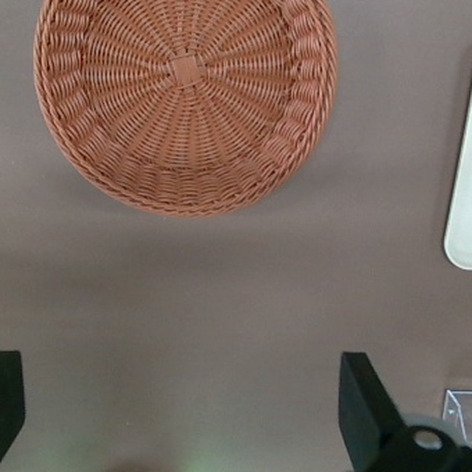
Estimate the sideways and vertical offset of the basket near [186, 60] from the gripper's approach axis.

left by 3cm, up by 12cm

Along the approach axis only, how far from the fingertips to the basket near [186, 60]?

approximately 42cm

